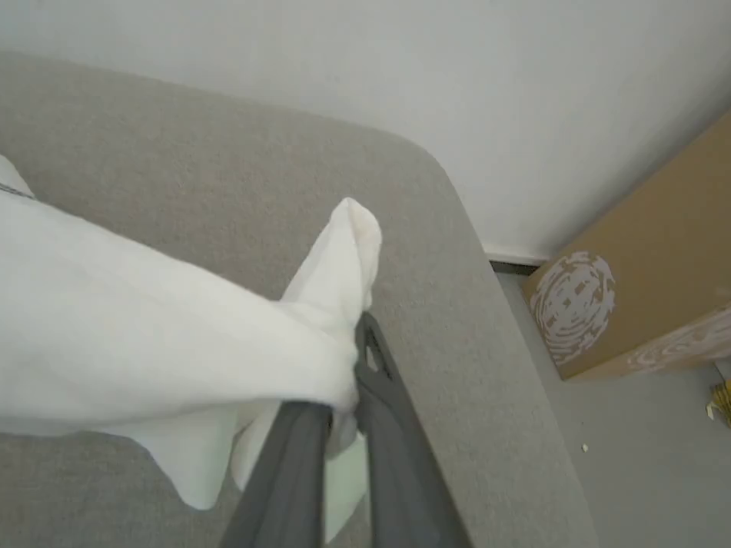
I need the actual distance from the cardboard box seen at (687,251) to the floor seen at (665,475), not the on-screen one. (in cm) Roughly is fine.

51 cm.

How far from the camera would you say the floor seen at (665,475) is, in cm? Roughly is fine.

81 cm.

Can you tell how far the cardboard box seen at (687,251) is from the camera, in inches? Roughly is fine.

25 in.

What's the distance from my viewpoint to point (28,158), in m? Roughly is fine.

0.24 m.

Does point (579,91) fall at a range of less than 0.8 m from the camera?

Yes.

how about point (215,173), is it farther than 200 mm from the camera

Yes.

